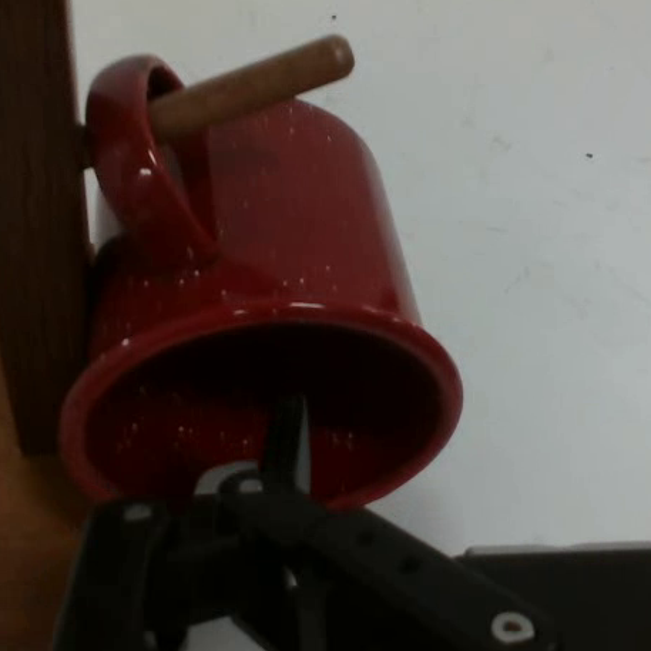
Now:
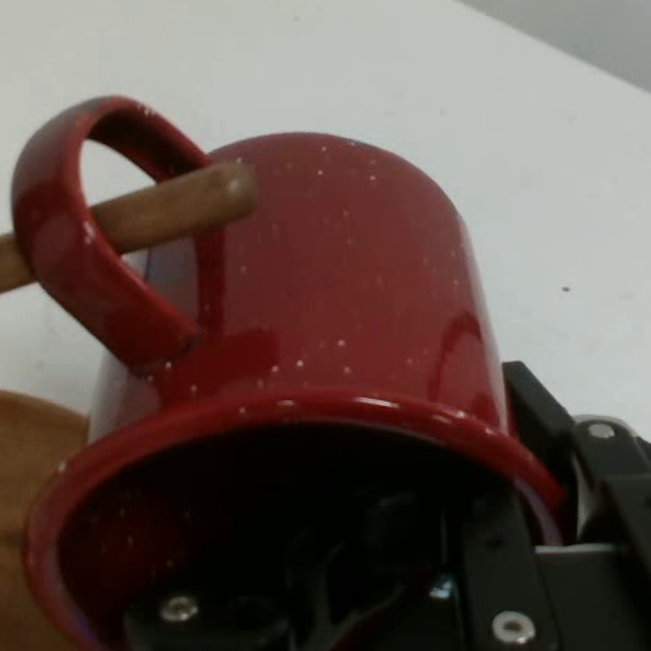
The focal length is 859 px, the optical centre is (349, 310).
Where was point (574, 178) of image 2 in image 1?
[602, 57]
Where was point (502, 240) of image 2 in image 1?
[535, 115]
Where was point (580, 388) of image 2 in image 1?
[606, 244]
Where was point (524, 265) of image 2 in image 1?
[556, 138]
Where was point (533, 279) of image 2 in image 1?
[564, 151]
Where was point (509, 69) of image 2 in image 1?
out of view
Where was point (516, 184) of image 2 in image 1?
[547, 63]
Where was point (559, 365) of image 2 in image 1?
[587, 225]
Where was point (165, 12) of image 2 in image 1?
out of view
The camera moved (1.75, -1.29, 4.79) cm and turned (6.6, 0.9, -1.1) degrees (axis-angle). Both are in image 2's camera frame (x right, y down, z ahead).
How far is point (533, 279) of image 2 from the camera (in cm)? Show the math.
In image 1: (564, 151)
Lens distortion: small
Without the rotation = (564, 151) rotated by (-6.6, -0.9, 1.1) degrees = (549, 256)
Parallax in y = 256 - 279 = -23 px
Pixels from centre = 256 - 310 = -54 px
Depth = (focal length * move down - pixels from centre * move ahead) / parallax = (859 * (-1.29) - (-54) * 4.79) / (-23) = (-1108.11 - (-258.66)) / (-23) = -849.45 / (-23) = 36.9 cm
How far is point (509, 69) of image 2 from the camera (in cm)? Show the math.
In image 1: out of view, so can't triangulate
Depth: about 50.6 cm
